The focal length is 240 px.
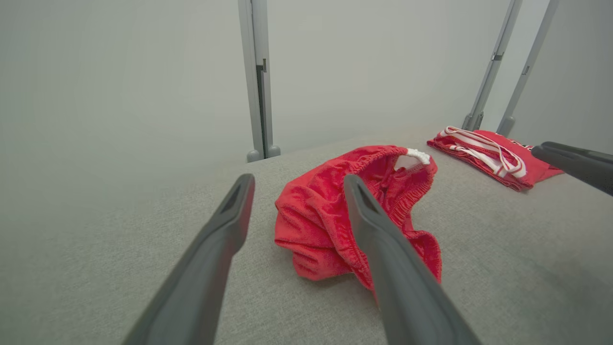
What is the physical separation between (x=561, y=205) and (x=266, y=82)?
0.659 m

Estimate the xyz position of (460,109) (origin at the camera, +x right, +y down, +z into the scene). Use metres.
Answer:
(0.730, -0.257, 1.101)

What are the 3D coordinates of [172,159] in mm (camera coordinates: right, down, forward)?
(-368, -12, 632)

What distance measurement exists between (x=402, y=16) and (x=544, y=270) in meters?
0.773

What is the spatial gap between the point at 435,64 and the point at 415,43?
148mm

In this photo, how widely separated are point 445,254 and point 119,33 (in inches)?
27.28

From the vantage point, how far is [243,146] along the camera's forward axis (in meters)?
0.711

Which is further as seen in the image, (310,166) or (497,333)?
(310,166)

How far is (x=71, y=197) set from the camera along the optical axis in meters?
0.559

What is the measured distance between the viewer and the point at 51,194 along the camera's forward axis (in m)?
0.537

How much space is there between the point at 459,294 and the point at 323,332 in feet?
0.444

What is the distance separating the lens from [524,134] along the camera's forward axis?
106.0 cm

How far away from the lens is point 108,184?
586 mm

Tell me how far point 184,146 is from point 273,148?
0.851ft

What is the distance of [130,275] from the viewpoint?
0.231 metres

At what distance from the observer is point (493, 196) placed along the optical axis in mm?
341

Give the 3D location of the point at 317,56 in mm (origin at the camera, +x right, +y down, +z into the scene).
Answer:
(30, -314, 683)

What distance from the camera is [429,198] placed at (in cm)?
33.2

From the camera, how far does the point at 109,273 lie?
0.234 meters

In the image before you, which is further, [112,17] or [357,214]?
[112,17]

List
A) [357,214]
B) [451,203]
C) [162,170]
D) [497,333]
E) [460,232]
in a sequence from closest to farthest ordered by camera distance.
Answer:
[357,214] → [497,333] → [460,232] → [451,203] → [162,170]

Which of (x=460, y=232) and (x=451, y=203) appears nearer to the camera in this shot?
(x=460, y=232)

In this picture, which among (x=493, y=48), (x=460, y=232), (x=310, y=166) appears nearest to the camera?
(x=460, y=232)
